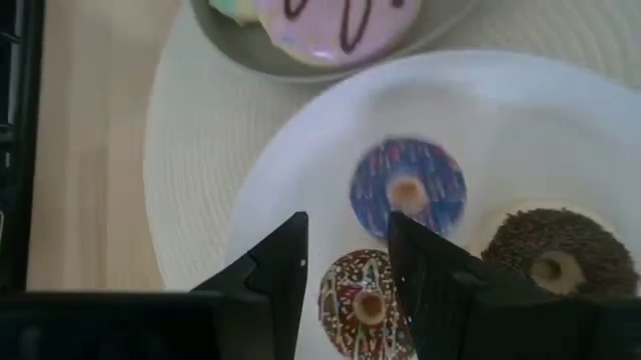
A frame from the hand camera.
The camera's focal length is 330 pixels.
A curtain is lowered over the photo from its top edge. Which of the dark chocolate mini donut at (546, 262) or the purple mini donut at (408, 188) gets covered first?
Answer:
the purple mini donut
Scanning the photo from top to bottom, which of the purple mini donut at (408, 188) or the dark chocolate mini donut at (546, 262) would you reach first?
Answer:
the purple mini donut
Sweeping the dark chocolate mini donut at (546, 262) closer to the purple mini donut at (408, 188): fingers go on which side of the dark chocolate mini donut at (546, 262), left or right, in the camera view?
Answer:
right
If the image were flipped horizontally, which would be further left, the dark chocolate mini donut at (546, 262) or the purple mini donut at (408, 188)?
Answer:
the dark chocolate mini donut
